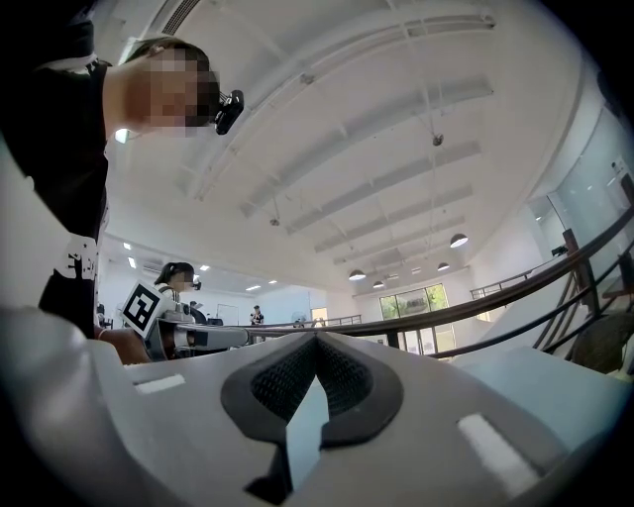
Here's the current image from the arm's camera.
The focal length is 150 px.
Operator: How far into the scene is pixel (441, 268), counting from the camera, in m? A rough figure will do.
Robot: Pixel (441, 268) sits about 5.11 metres away.
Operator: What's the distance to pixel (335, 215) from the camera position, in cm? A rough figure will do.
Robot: It's roughly 421 centimetres from the lens.
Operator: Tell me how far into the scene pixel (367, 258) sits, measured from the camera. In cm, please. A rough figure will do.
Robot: I'd say 650 centimetres.
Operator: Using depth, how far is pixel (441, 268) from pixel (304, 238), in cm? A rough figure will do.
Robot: Estimated: 566 centimetres.
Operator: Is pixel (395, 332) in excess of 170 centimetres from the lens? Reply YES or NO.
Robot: NO
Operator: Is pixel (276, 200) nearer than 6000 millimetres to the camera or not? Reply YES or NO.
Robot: YES
